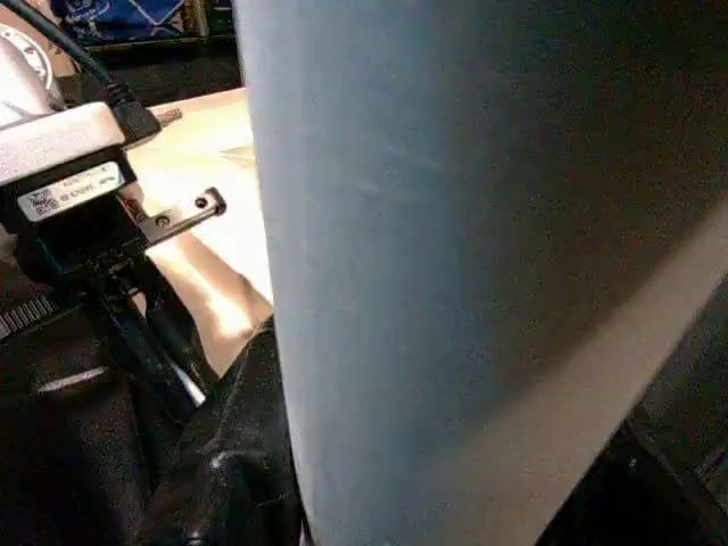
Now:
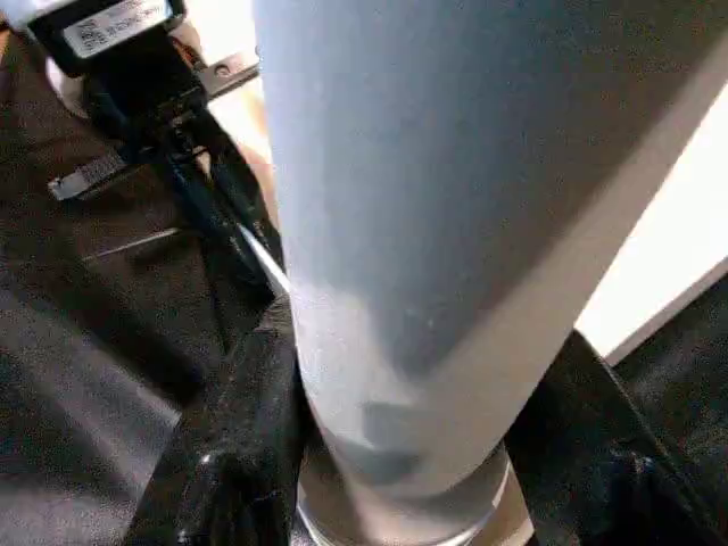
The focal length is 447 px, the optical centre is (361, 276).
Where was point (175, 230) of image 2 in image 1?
[101, 370]
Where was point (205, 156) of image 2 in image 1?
[140, 296]
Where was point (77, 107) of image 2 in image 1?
[4, 253]
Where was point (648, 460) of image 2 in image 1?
on the gripper
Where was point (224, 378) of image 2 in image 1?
on the gripper
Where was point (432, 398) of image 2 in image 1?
out of view
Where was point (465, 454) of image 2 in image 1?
out of view
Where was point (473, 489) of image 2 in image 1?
out of view
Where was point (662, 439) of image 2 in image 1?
on the gripper
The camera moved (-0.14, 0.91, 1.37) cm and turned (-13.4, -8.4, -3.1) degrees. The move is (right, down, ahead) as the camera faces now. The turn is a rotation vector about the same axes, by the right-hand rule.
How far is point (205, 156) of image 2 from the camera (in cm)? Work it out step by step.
In image 1: (140, 296)
Lens distortion: small
Corrected for the turn = (140, 296) rotated by (13.4, 8.4, 3.1) degrees = (215, 182)
Shift in y = 182 − 156 = 26 px
Pixels from centre = 182 − 276 = -94 px
Depth = (focal length × move down − pixels from centre × move ahead) / shift = (447 × 0.91 − (-94) × 1.37) / 26 = (406.77 − (-128.78)) / 26 = 535.55 / 26 = 20.6 cm
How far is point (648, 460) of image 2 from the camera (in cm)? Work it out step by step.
In image 1: it moves with the camera, so can't triangulate
Depth by eye ≈ 6.2 cm
